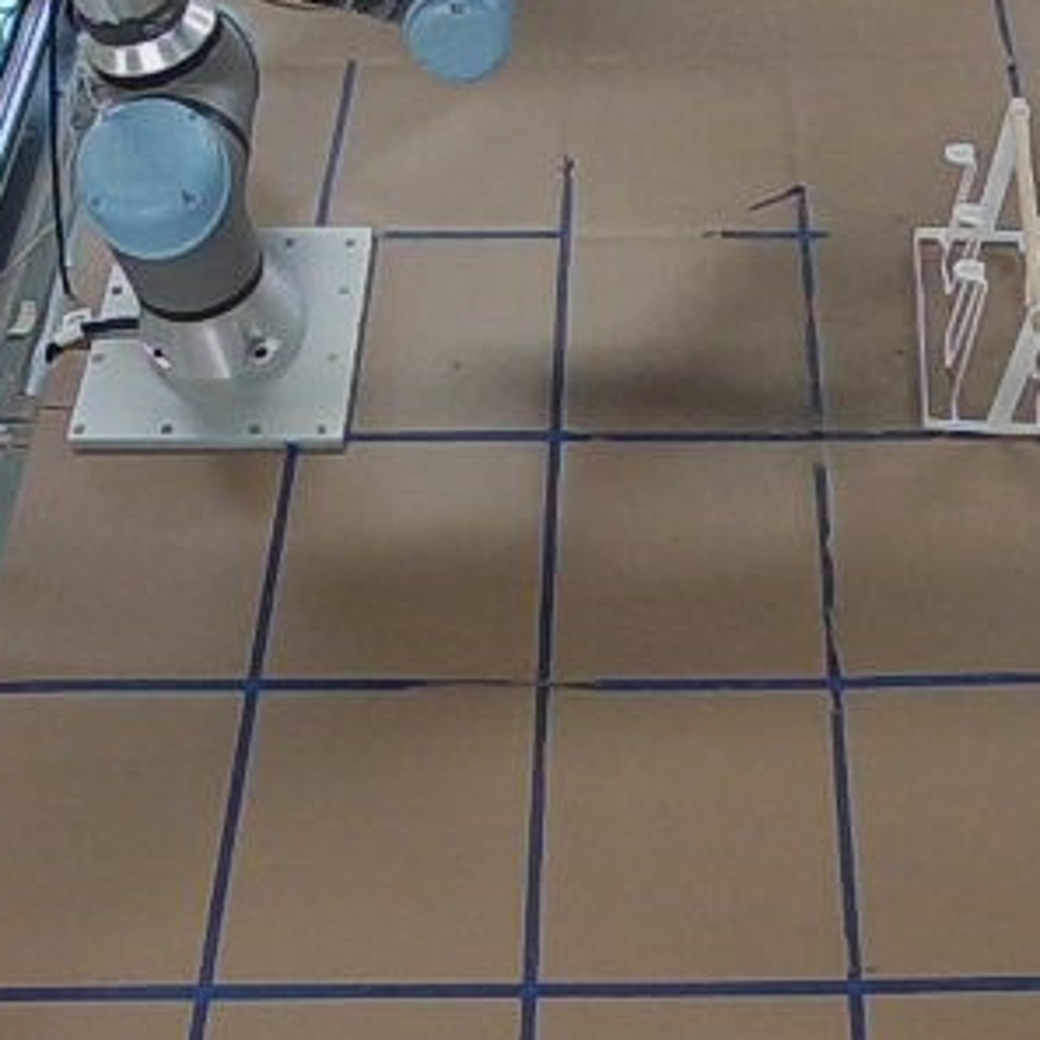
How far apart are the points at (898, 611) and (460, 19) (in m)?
0.579
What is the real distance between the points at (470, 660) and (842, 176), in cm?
63.7
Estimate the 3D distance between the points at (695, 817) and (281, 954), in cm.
32.3
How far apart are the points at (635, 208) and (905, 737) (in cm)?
60.4
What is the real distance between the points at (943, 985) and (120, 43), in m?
0.980
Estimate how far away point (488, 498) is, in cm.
114.9
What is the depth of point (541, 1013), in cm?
93.7
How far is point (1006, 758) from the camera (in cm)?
102.6
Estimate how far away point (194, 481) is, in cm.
115.8
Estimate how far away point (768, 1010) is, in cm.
93.4
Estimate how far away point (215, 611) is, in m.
1.097
